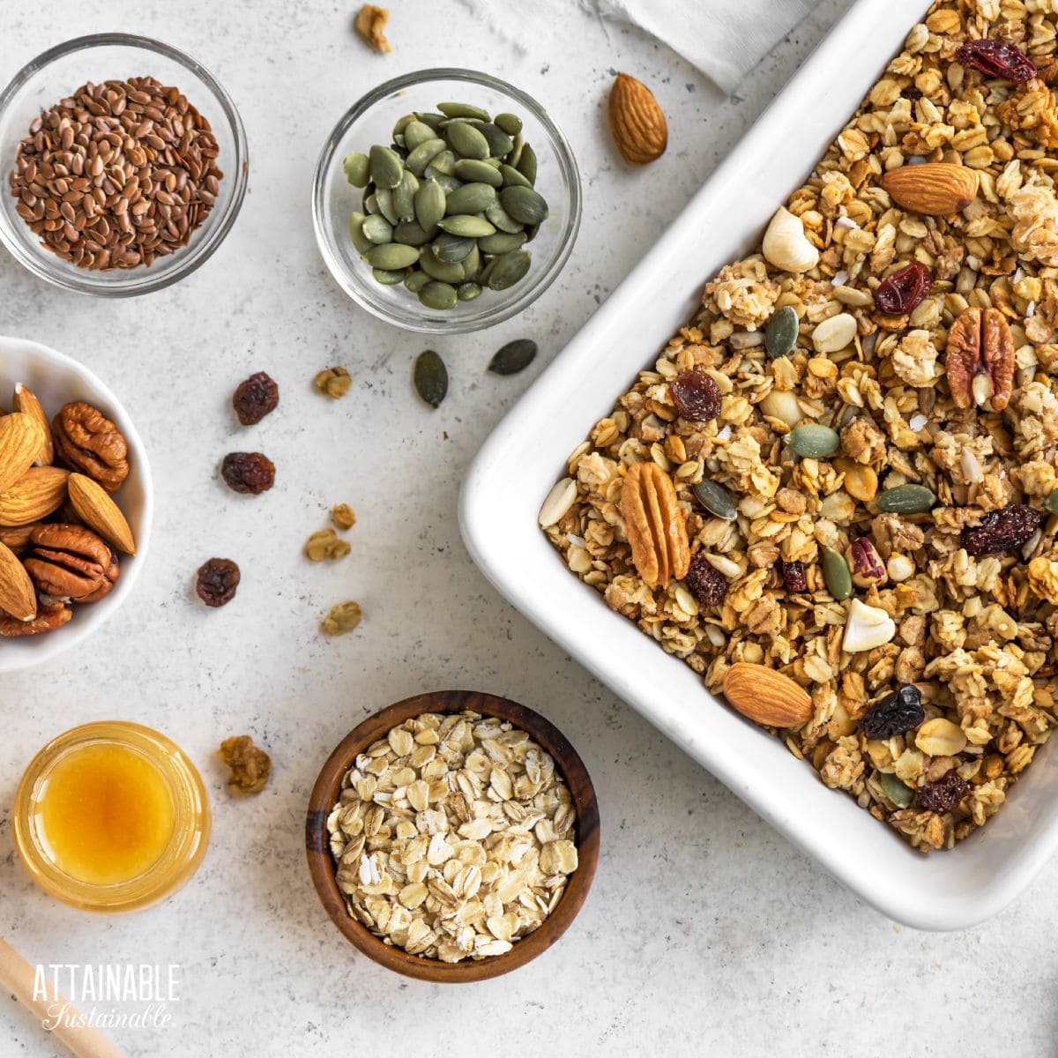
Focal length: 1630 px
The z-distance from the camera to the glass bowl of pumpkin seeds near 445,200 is 42 centimetres.
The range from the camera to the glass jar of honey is 43 centimetres.
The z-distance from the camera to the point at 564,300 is 44 centimetres.
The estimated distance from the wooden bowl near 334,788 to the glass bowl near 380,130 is 17 centimetres.
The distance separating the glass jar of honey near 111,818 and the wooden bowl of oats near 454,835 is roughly 9 centimetres.
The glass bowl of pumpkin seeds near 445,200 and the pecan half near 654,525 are 10 centimetres apart.
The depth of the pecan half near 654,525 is 39 centimetres.
